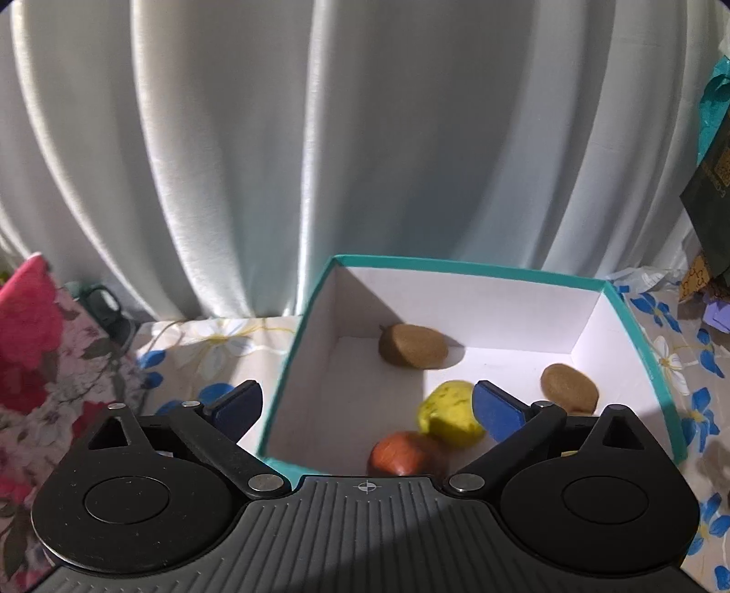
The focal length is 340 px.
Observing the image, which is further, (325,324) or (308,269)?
(308,269)

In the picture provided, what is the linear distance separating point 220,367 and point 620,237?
58.4 cm

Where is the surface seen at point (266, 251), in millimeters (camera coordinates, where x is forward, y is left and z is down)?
(349, 105, -52)

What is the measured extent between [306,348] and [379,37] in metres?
0.27

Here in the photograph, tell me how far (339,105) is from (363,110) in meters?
0.03

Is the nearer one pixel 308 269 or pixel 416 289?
pixel 416 289

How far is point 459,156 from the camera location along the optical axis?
330 millimetres

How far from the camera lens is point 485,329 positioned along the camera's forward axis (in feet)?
1.14

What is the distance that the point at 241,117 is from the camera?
0.25 metres

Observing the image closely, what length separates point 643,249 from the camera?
17.64 inches

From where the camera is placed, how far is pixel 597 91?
0.28 m

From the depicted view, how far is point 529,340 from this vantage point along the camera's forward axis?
350mm

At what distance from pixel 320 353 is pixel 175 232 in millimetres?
195

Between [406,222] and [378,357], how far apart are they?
0.15 meters

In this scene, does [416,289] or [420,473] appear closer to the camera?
[420,473]

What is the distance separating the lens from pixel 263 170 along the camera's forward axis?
0.29m

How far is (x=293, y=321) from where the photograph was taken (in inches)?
15.92

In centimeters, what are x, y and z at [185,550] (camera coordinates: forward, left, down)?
(3.9, 3.0, 4.2)

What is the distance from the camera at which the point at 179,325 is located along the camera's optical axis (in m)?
0.39

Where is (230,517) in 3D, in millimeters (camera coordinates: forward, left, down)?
(50, 25, 40)

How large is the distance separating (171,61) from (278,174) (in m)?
0.15
